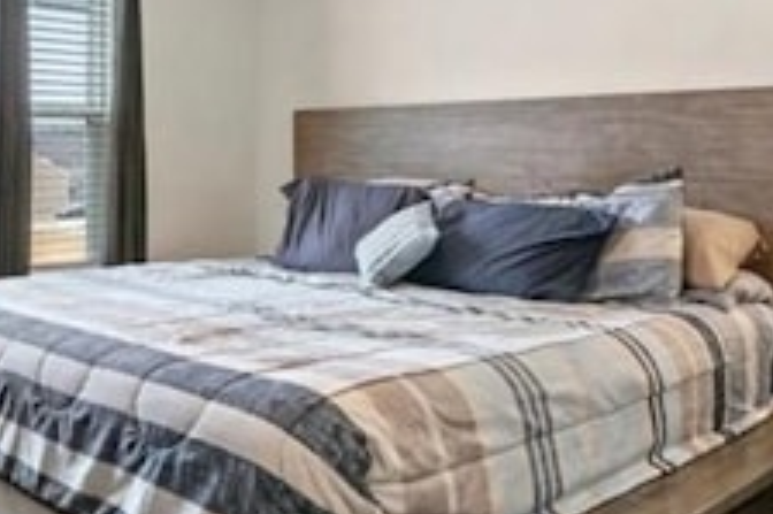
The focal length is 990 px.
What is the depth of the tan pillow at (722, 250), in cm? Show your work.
Opposite edges: (711, 210), (711, 292)
Real size: about 26.9 cm
Apparent size = 292 - 210 = 82 px
Depth = focal length * real size / apparent size = 990 * 26.9 / 82 = 324.8 cm
